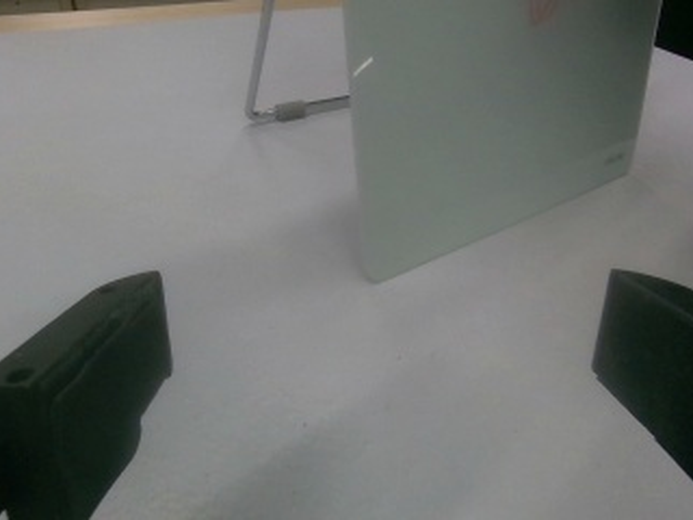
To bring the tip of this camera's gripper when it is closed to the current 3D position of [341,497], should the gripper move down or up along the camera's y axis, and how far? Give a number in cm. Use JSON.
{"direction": "down", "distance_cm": 6.2}

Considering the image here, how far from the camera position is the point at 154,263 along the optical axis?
0.634 ft

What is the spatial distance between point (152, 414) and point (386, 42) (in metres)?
0.15

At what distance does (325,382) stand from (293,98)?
0.802 feet

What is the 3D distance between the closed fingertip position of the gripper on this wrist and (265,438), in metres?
0.07

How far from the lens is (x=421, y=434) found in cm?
15.3

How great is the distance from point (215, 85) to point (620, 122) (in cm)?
26.8

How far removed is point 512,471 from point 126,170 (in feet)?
0.74

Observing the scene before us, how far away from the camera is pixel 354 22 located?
0.16m

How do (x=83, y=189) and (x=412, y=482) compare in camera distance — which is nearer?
(x=412, y=482)

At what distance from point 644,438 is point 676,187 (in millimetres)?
208

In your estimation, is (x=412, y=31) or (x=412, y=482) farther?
(x=412, y=31)

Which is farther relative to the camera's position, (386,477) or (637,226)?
(637,226)

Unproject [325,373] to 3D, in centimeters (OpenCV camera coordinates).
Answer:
(-0.7, 4.0, 16.5)

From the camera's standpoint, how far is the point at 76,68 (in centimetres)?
33.9

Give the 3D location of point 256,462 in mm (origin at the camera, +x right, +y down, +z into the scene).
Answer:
(-27, 60, 138)

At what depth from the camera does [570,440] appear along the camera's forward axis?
159 millimetres

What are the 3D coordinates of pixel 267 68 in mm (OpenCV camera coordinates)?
(-65, -157, 380)

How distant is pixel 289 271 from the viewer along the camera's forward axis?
0.20m

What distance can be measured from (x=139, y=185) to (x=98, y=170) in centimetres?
2.8

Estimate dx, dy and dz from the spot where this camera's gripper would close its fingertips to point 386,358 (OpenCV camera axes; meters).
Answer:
(0.007, 0.030, 0.061)

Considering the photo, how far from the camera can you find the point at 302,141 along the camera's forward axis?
0.949ft

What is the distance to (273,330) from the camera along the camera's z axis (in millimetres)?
176

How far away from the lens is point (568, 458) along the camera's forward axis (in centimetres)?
15.4

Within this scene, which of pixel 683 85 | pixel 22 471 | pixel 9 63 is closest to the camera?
pixel 22 471

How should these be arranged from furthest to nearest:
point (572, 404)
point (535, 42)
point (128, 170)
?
point (128, 170) → point (535, 42) → point (572, 404)

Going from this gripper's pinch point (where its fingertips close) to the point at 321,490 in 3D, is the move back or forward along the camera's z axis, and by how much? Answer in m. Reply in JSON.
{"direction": "forward", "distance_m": 0.022}
